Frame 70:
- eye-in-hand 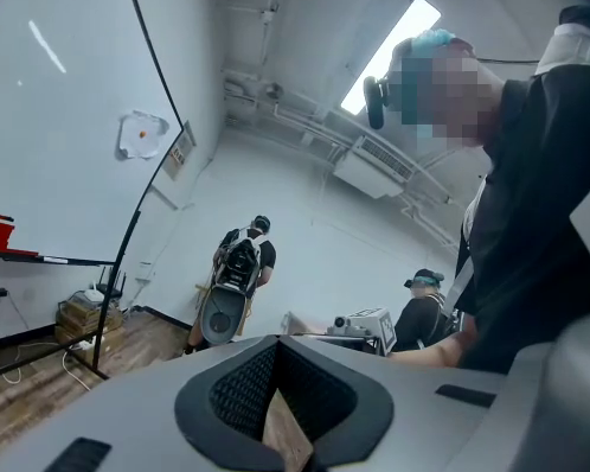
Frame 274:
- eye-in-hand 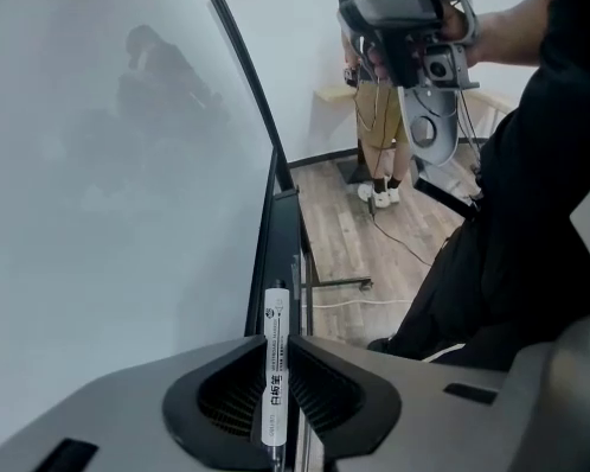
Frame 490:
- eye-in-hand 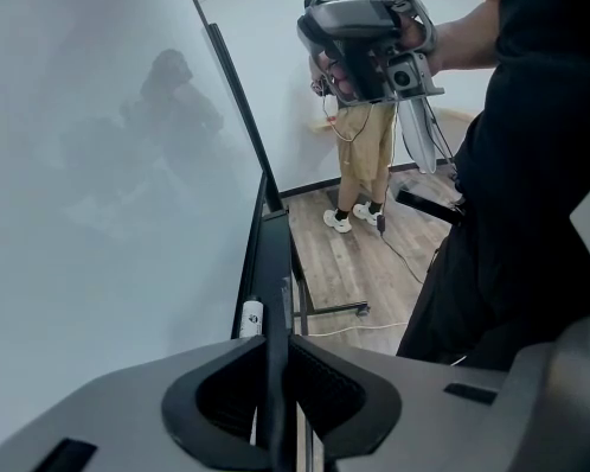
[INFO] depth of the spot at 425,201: 17 cm
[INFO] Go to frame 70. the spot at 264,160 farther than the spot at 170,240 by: 57 cm
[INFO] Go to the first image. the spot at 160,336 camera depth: 146 cm
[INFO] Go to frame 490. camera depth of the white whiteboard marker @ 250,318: 13 cm
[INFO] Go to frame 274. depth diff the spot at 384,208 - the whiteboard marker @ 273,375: 120 cm
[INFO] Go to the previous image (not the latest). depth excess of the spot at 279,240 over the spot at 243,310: 7 cm
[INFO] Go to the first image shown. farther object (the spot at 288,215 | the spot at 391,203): the spot at 391,203
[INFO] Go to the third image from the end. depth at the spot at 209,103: 173 cm
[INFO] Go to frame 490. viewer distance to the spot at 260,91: 130 cm
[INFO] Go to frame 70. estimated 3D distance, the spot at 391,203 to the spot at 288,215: 197 cm
